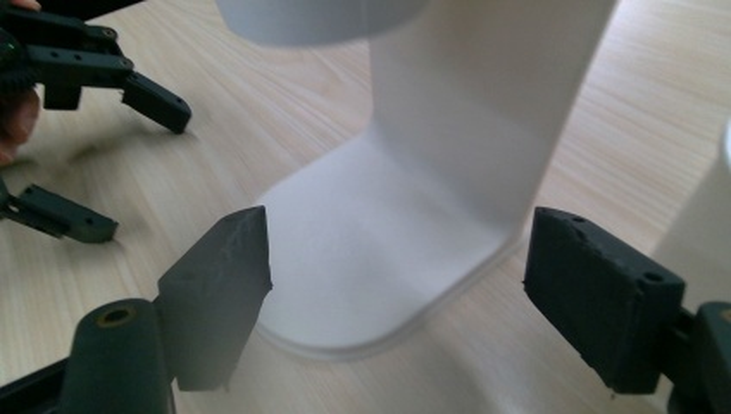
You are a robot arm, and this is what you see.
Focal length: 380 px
Input: Tell me the distance between point (x=66, y=187) and point (x=23, y=45).
(A) 3.1 inches
(B) 1.9 inches
Output: A
Input: What is the distance between point (x=33, y=244) and point (x=137, y=394), measured point to point?
(A) 17.6 inches
(B) 36.9 inches
(C) 8.4 inches
Output: C
Input: Camera-to-point (x=137, y=394) range?
(A) 1.8 inches
(B) 0.8 inches
Output: A
Input: I want to know how far point (x=66, y=187) is from the camera.
(A) 21.2 inches
(B) 13.8 inches
(C) 9.0 inches
Output: C
Input: For this image, determine the depth of point (x=431, y=176).
(A) 7.5 inches
(B) 3.5 inches
Output: A
